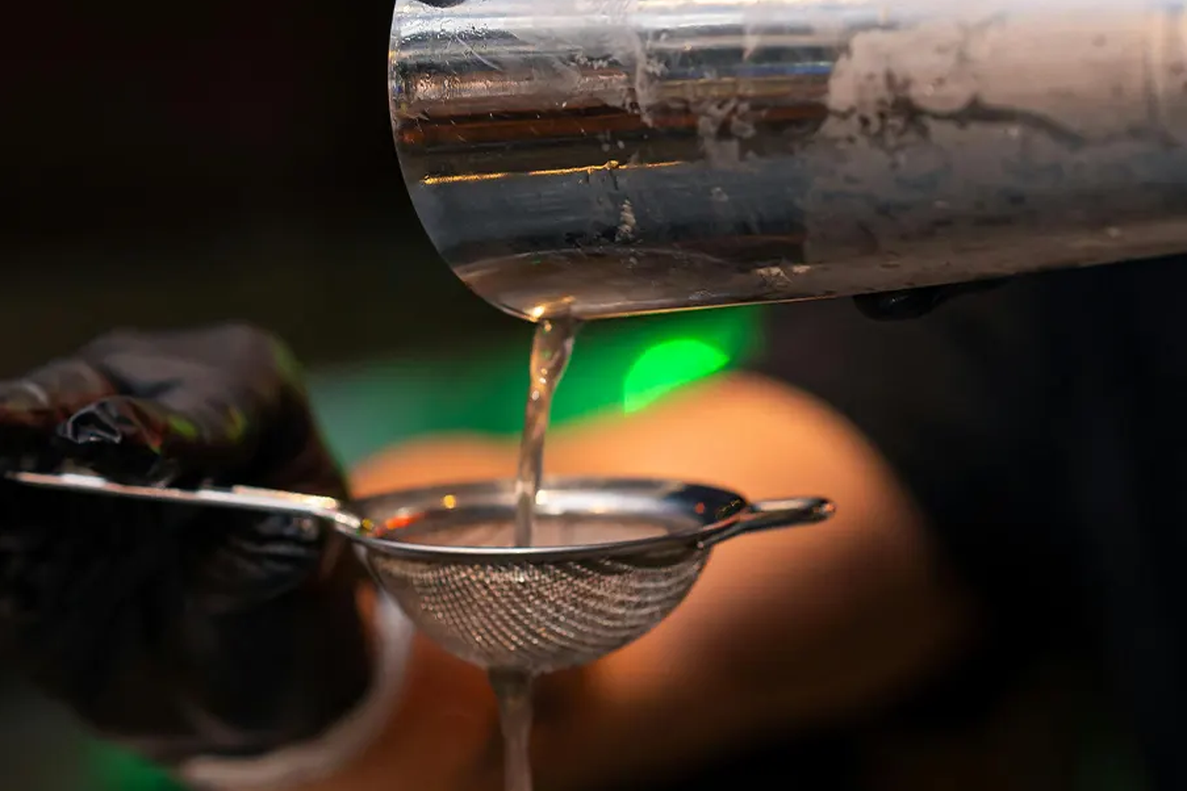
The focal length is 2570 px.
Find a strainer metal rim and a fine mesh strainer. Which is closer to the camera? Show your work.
Strainer metal rim: pixel (565, 501), depth ≈ 53.0 cm
Fine mesh strainer: pixel (564, 566), depth ≈ 48.0 cm
Compare the depths: 48.0 < 53.0
Closer to the camera: fine mesh strainer
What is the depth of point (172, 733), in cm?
66.5
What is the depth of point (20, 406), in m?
0.516
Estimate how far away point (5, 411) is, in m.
0.512
